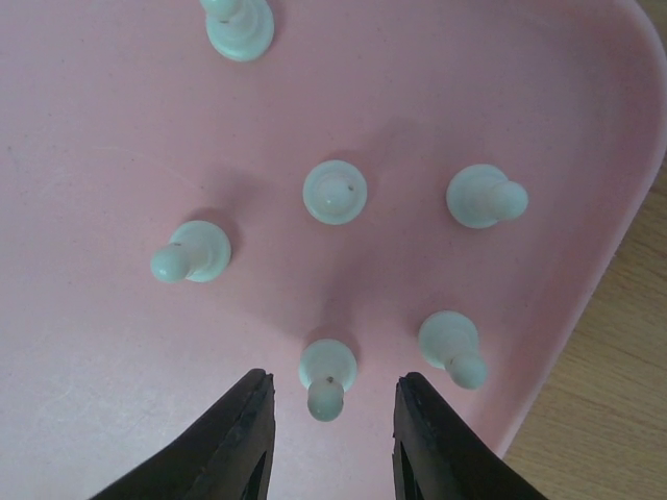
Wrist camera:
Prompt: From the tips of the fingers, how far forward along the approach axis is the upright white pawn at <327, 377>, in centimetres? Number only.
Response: 0.8

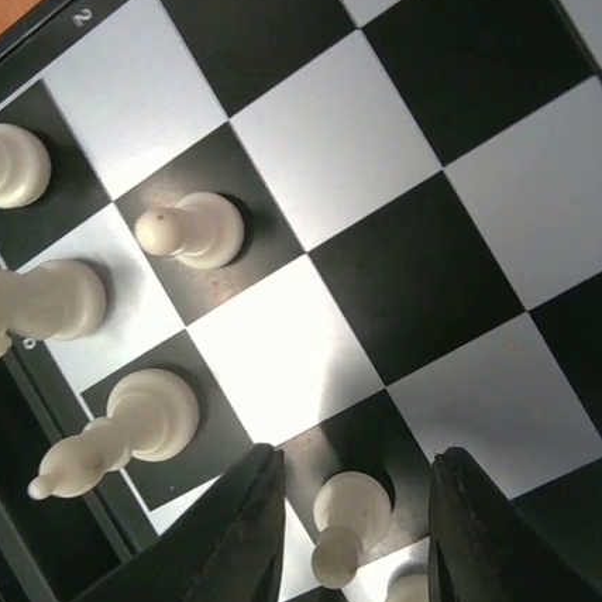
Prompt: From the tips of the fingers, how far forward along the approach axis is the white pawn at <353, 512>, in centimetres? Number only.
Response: 0.7

